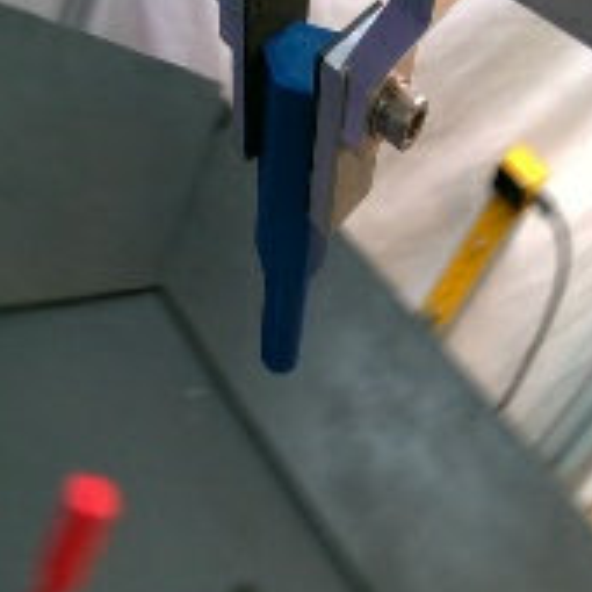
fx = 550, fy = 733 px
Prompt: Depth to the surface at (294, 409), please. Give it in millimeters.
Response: Close to 576 mm.

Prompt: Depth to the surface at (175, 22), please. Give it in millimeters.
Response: Close to 830 mm.

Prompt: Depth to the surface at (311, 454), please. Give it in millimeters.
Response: Close to 560 mm.

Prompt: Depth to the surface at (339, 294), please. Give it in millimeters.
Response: Close to 616 mm.

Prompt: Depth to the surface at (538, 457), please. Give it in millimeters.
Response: Close to 562 mm.

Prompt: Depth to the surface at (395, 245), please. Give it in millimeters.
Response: Close to 722 mm.

